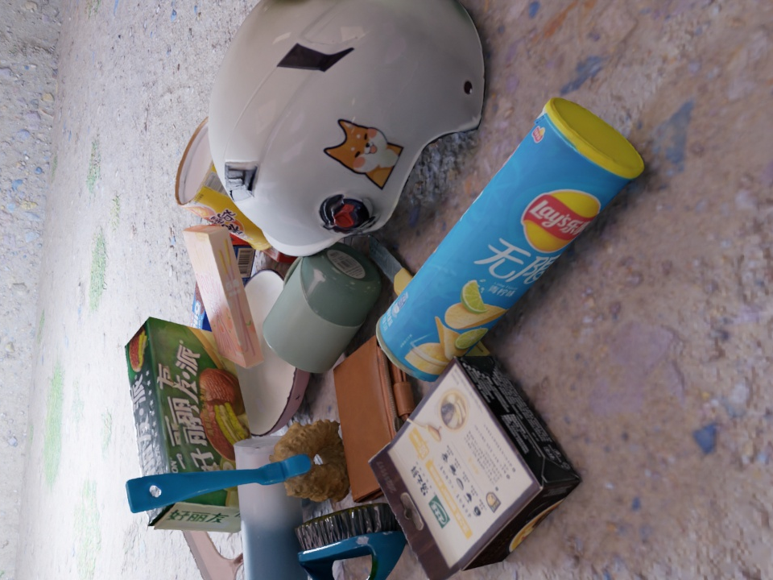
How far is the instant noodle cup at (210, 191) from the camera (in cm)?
83.1
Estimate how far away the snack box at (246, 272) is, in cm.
95.3
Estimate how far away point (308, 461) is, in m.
0.613
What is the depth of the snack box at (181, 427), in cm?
82.6
